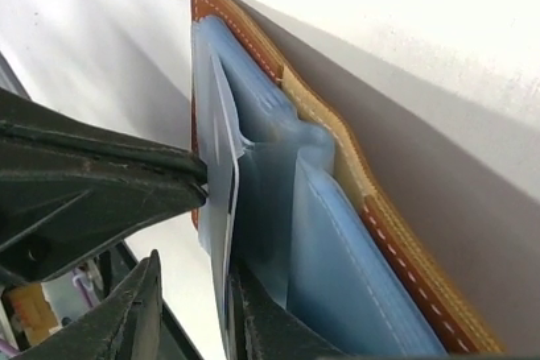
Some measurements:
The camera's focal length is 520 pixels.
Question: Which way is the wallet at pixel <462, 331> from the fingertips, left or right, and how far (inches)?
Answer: right: 1.8 in

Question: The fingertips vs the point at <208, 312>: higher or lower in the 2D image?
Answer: higher

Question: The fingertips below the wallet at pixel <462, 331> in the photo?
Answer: no

